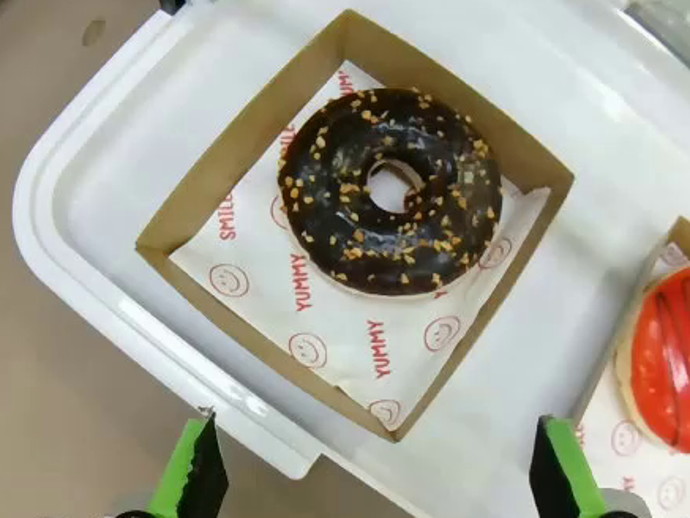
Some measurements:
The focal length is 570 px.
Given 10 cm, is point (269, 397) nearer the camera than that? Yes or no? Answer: no
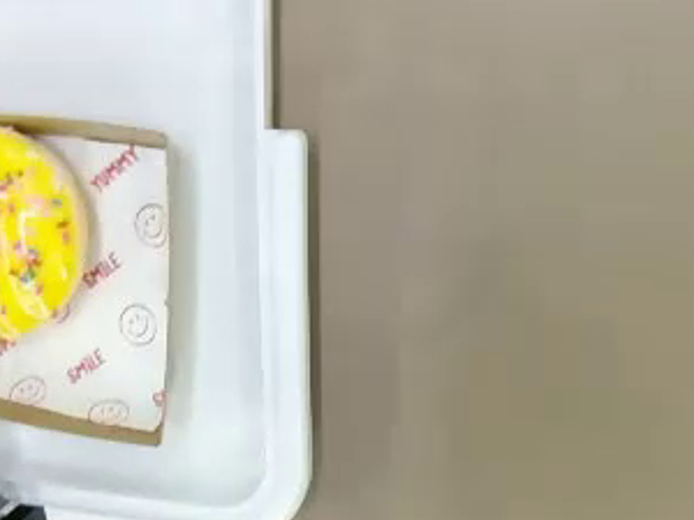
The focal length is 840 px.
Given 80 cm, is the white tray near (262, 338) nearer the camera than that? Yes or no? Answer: yes
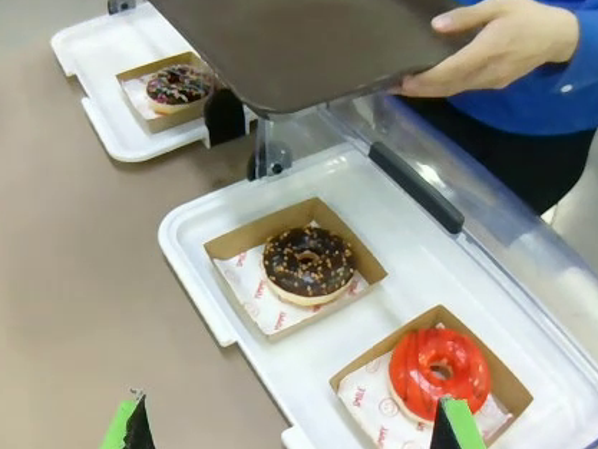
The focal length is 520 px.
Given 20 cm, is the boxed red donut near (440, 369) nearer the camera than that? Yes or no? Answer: no
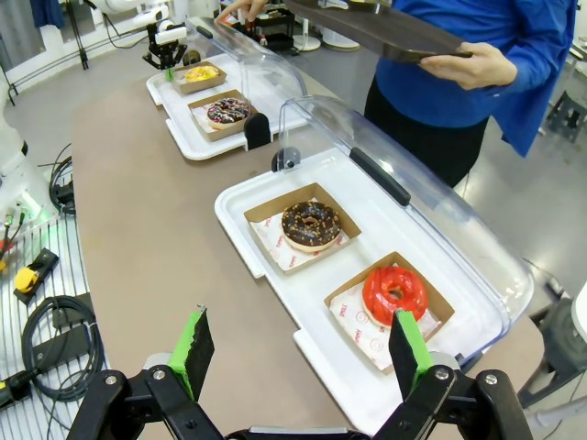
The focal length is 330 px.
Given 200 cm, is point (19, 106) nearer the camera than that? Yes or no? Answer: no
